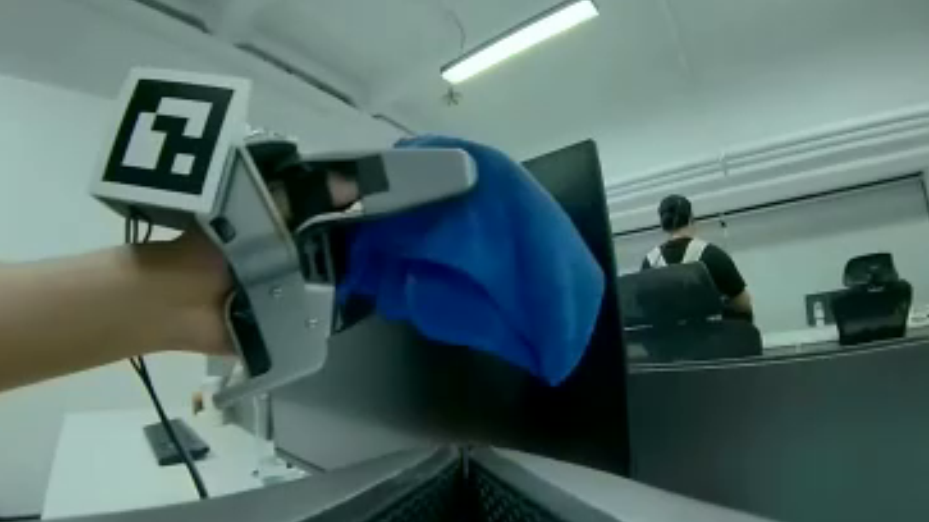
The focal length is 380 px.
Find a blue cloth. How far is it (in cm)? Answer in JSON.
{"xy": [495, 272], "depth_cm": 21.4}
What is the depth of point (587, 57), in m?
3.18
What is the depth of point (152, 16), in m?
2.06
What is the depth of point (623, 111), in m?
3.30
